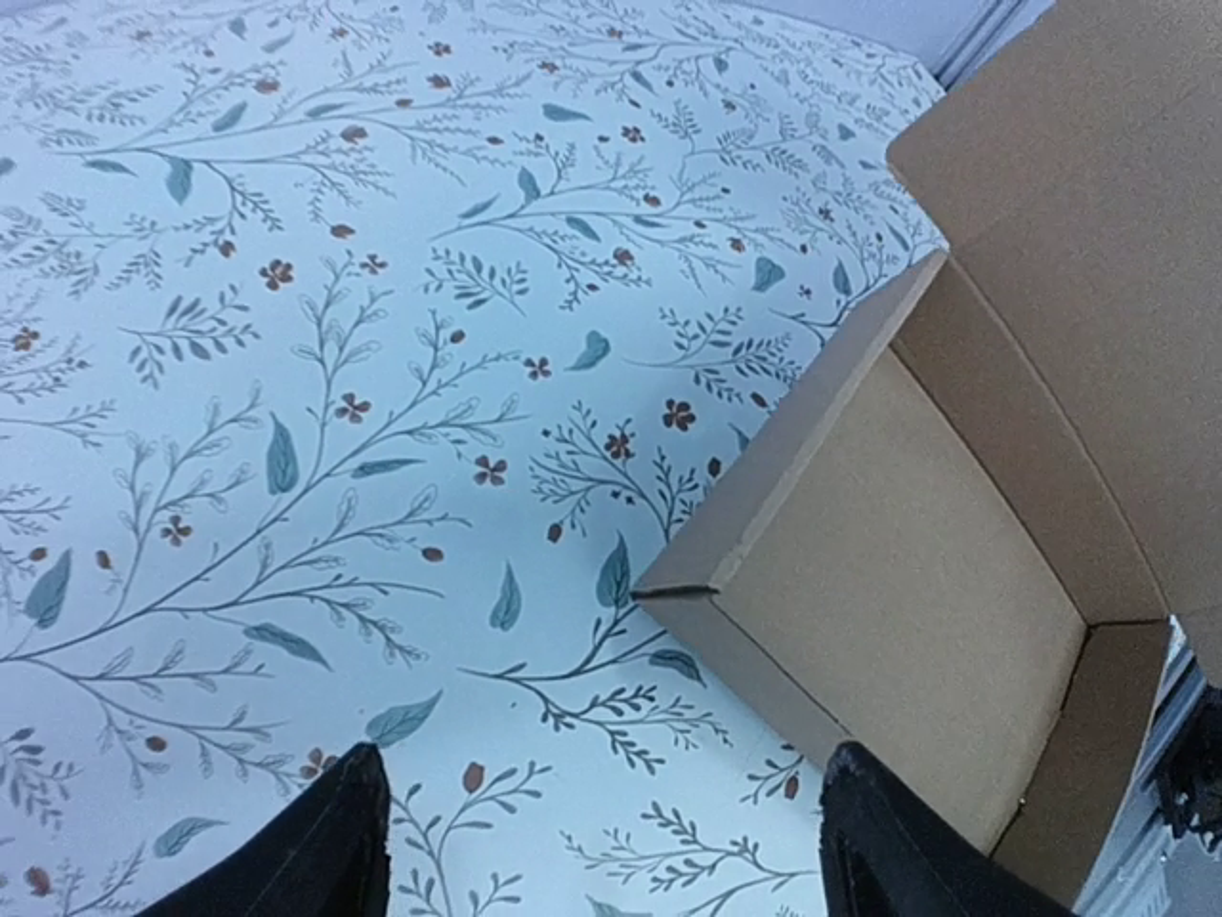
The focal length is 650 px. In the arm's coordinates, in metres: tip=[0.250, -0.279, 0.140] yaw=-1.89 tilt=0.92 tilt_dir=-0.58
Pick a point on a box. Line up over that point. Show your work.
Box: pixel (940, 568)
Where the gripper would land: (477, 754)
Gap right in the image ~ 0.206 m
Gap up in the image ~ 0.078 m
Image right, in the arm's axes = (cos(yaw), sin(yaw)) = (cos(-1.89), sin(-1.89)) = (-0.314, -0.949)
Image up, in the arm's axes = (-sin(yaw), cos(yaw)) = (0.949, -0.314)
Move = gap right * image right + gap up * image up = 0.206 * (-0.314, -0.949) + 0.078 * (0.949, -0.314) = (0.009, -0.220) m
Target = tip + move = (0.250, -0.279) + (0.009, -0.220) = (0.259, -0.499) m
Length of the move = sqrt(0.009**2 + (-0.220)**2) = 0.220 m
Lined up before moving (within 0.02 m)? 0.220 >= 0.02, so no
